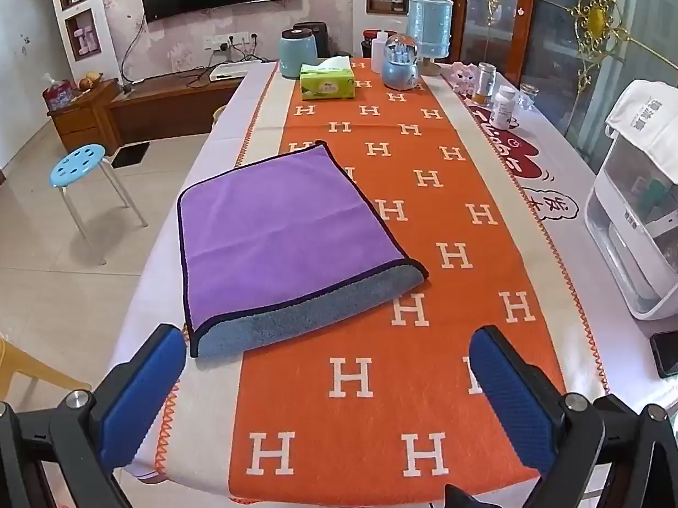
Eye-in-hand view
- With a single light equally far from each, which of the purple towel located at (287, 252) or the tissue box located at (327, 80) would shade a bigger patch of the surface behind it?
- The purple towel.
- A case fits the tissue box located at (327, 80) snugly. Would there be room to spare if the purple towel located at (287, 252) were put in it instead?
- No.
